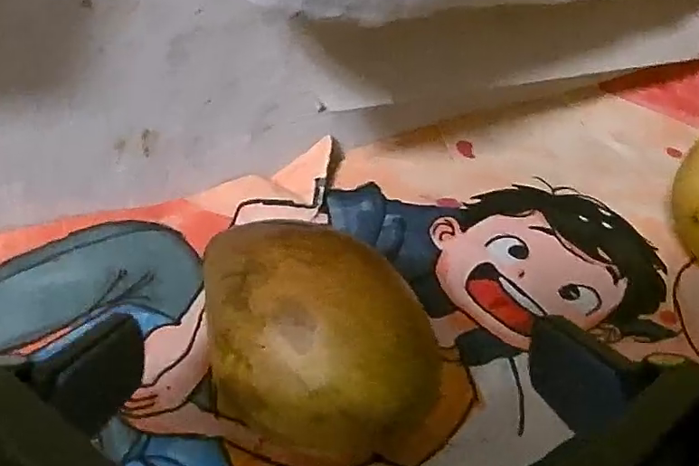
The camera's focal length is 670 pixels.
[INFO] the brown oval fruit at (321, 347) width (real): 49 mm.
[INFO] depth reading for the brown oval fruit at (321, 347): 135 mm.
